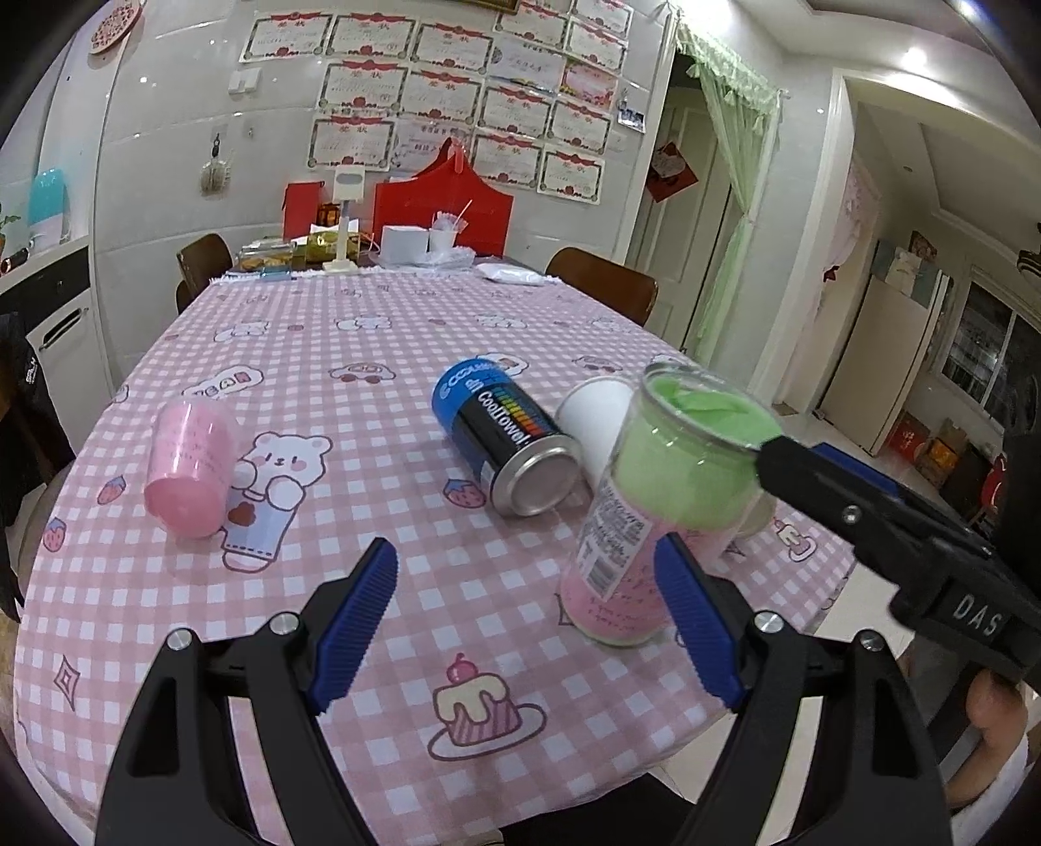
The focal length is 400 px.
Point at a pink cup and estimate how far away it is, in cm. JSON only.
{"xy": [196, 436], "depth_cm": 17.6}
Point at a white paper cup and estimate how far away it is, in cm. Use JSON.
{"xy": [591, 412], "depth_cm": 28.5}
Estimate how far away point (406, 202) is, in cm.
95.7
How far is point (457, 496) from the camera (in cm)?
26.3
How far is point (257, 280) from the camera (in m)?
0.604
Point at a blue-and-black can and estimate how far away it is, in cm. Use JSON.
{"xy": [522, 459], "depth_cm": 22.2}
